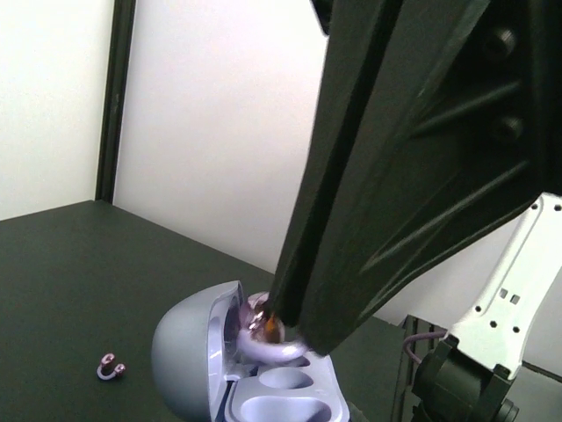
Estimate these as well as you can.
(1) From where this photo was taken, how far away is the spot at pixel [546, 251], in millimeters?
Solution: 338 millimeters
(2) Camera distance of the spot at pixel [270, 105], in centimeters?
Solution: 70.4 centimeters
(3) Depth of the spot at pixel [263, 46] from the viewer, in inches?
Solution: 26.9 inches
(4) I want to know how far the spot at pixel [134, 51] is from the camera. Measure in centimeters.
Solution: 78.9 centimeters
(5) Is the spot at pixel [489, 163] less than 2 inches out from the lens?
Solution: no
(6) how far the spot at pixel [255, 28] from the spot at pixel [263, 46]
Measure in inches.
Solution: 1.3 inches
